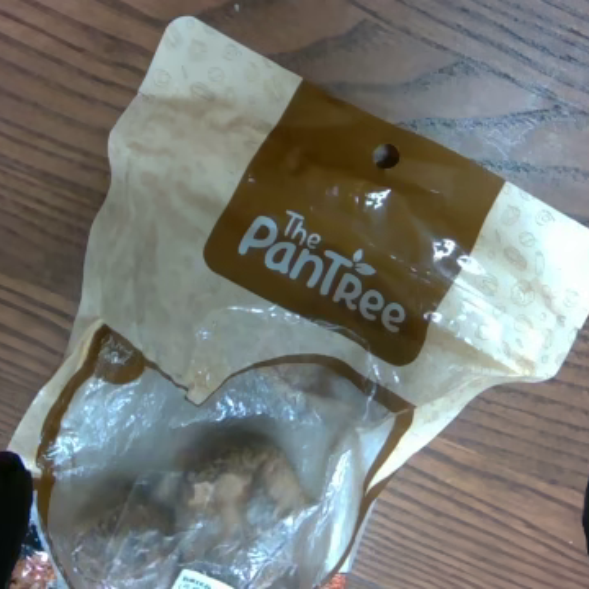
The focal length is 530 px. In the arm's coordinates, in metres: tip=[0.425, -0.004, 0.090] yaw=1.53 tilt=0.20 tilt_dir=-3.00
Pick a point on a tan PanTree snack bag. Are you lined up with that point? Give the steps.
Tan PanTree snack bag: at (334, 283)
Spot straight below the gripper: (305, 351)
Error right in the image ~ 0.008 m
Error up in the image ~ 0.021 m
Image right, in the arm's axes = (cos(yaw), sin(yaw)) = (cos(1.53), sin(1.53)) = (0.041, 0.999)
Image up, in the arm's axes = (-sin(yaw), cos(yaw)) = (-0.999, 0.041)
Move = error right * image right + error up * image up = 0.008 * (0.041, 0.999) + 0.021 * (-0.999, 0.041) = (-0.021, 0.009) m
Goal = tip + move = (0.425, -0.004) + (-0.021, 0.009) = (0.404, 0.005) m
Distance to move = sqrt((-0.021)**2 + 0.009**2) = 0.023 m
Lined up (within 0.02 m)? 0.023 >= 0.02, so no
